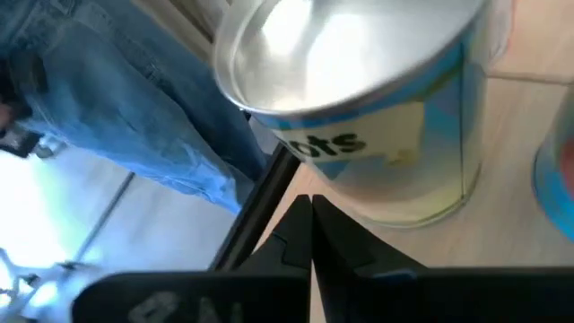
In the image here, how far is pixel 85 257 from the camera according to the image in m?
1.629

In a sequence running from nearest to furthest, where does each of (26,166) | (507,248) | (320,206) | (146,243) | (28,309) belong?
1. (320,206)
2. (507,248)
3. (146,243)
4. (28,309)
5. (26,166)

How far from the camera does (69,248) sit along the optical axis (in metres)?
1.698

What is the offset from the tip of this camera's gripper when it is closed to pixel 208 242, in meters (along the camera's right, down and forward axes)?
(-0.349, 0.328, 1.133)

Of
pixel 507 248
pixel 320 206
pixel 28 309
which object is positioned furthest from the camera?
pixel 28 309

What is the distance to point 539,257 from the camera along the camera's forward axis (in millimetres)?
135

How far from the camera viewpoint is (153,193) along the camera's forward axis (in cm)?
157.9

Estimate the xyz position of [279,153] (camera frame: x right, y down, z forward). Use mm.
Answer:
(-7, -6, 237)

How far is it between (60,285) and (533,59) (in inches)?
84.88

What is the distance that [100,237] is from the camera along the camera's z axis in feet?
5.373

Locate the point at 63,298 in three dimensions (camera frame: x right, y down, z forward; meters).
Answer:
(-1.205, 0.734, 1.547)

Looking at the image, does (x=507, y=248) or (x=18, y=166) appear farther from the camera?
(x=18, y=166)

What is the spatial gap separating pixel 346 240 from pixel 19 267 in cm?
237.0

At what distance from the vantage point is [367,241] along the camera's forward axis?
0.069 metres

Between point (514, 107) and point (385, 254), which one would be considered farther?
point (514, 107)

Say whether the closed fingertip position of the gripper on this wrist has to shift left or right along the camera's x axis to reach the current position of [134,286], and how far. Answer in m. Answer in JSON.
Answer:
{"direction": "left", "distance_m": 0.028}

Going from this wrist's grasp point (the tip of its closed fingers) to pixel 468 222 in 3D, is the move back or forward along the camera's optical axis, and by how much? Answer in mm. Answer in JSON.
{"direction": "forward", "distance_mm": 47}

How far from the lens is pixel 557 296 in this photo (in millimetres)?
34

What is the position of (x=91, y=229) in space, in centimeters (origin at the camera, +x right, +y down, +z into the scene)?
(-114.5, 39.6, 168.8)

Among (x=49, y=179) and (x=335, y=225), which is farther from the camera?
(x=49, y=179)

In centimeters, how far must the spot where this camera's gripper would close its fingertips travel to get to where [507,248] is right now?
10.7

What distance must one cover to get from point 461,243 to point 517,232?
2.6 centimetres

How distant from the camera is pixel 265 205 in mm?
223

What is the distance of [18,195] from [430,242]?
312.8cm

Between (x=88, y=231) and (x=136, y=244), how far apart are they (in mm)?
471

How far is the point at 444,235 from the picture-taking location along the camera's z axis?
0.518ft

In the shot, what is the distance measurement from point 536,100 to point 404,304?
0.185 m
